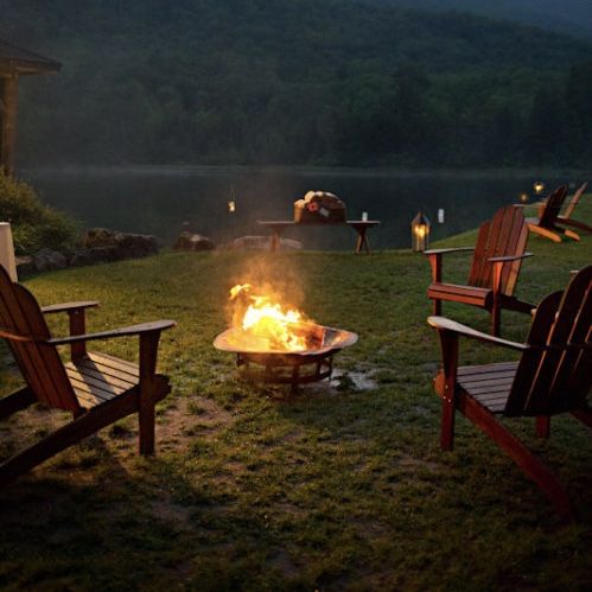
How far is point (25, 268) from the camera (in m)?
9.625
